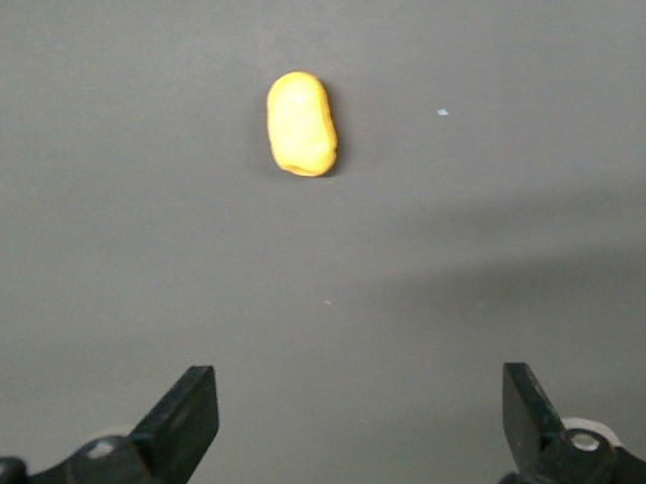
Given the gripper's current pointing direction, how far ahead of the fingertips is the potato?
Answer: About 27.2 cm.
By how much, and which way, is the potato off to the side of the gripper?
Answer: 6.8 cm left.
As viewed from the wrist camera, by how much is the potato above or below the gripper's line?
Answer: 11.4 cm up.
